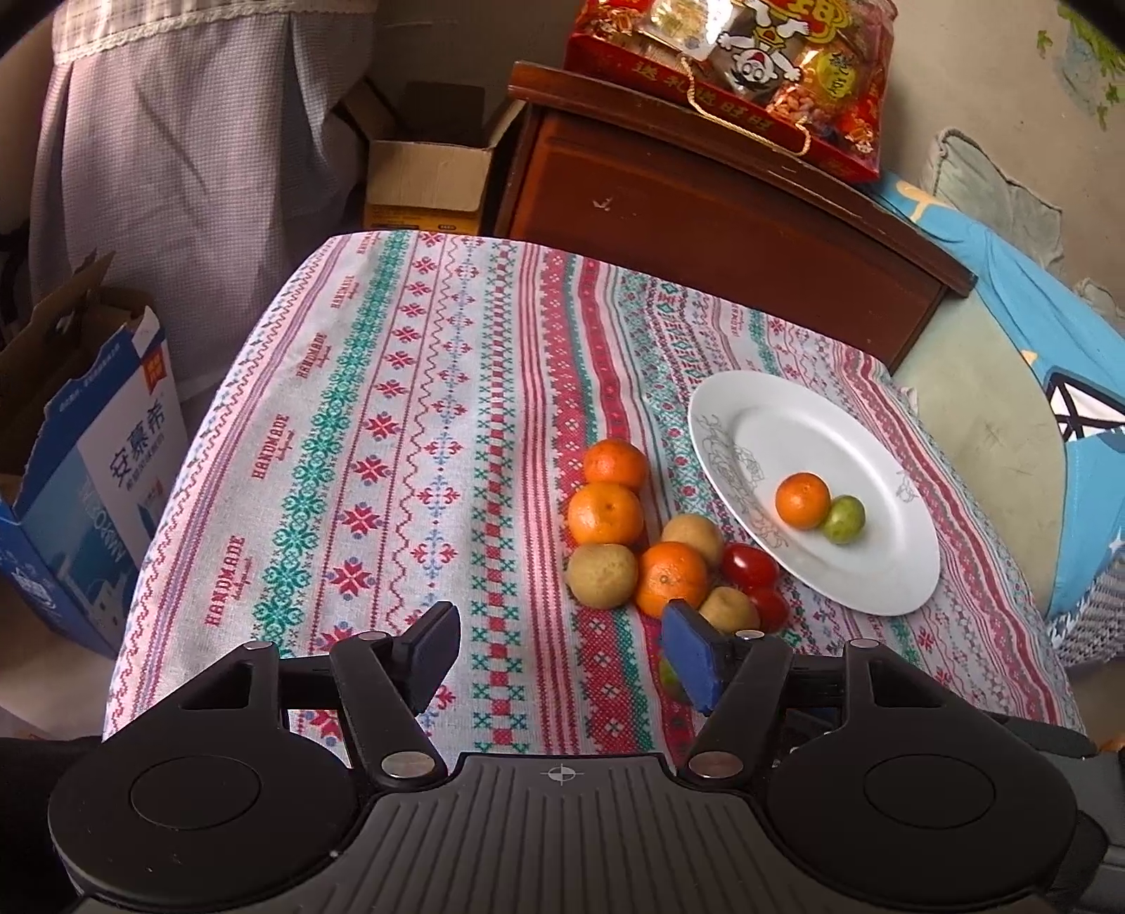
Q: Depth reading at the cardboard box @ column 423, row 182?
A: 45.1cm, roughly.
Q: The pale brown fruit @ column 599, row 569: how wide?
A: roughly 2.8cm
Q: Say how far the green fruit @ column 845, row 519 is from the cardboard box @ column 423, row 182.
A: Close to 47.8cm.
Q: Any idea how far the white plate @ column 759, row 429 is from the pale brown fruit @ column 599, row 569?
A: 19.3cm or so.
